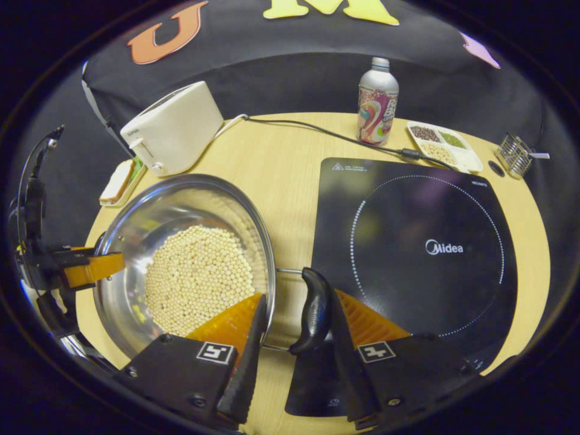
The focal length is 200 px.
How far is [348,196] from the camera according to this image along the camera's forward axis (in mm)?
204

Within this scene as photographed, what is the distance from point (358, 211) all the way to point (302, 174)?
127mm

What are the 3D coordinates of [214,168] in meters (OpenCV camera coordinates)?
(-0.142, -0.105, 0.331)

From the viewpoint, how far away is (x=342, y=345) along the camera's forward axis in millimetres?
72

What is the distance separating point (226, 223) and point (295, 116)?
0.344 metres

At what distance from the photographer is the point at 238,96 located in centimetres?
44.3

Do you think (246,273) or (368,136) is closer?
(246,273)

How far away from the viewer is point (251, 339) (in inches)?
3.15

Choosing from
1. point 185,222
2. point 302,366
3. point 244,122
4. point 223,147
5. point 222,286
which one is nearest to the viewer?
point 302,366

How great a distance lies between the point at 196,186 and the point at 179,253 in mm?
107

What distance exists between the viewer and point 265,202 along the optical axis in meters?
0.268

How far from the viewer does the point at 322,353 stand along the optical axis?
12.0cm

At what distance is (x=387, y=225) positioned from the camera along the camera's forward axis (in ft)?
0.580

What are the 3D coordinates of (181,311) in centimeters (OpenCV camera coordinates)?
(-13.4, 12.9, 18.2)

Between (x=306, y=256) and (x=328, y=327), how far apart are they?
108 millimetres

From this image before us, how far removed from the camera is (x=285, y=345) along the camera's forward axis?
15.7 centimetres

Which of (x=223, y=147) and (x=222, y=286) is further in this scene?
(x=223, y=147)

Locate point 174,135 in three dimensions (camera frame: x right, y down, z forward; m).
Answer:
(-0.198, -0.162, 0.260)

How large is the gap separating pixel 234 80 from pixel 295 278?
0.567 meters

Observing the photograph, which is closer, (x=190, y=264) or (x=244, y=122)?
(x=190, y=264)

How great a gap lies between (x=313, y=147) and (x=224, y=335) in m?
0.333

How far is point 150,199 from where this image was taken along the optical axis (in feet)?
0.672

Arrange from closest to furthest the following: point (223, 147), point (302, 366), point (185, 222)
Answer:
1. point (302, 366)
2. point (185, 222)
3. point (223, 147)
